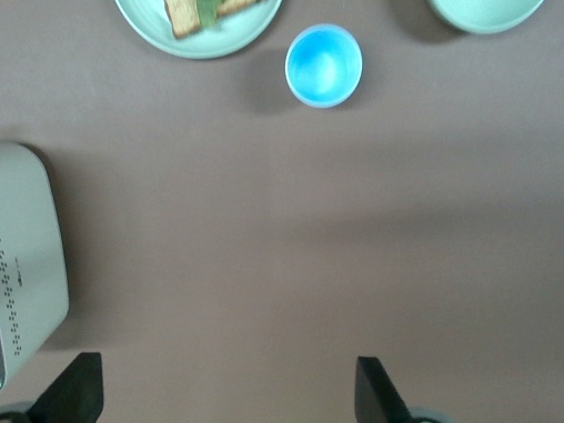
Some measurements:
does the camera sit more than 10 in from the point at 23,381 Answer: yes
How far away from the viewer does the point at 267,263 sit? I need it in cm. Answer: 56.9 cm
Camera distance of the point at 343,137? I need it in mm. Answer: 536 mm
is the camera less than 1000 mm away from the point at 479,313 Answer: yes
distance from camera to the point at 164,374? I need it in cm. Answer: 60.1 cm
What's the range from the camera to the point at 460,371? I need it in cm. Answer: 62.4 cm
